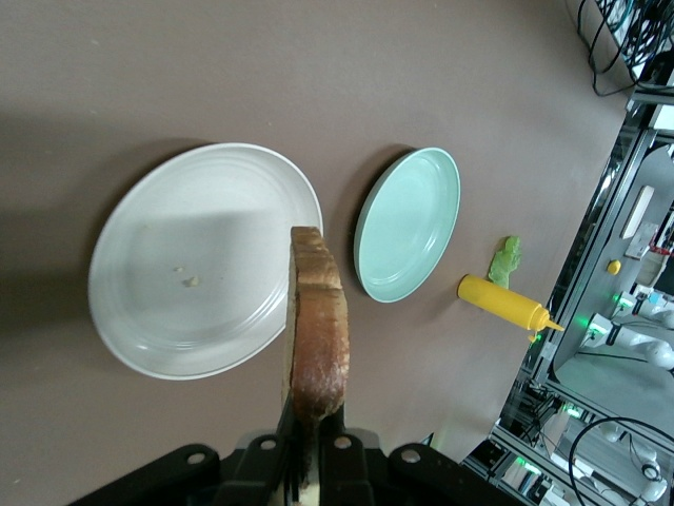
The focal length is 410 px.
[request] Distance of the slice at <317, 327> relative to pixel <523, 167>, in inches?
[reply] 30 in
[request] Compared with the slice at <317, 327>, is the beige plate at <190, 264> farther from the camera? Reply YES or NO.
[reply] YES
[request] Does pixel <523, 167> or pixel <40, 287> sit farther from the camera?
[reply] pixel <523, 167>
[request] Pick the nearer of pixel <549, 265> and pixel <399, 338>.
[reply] pixel <399, 338>
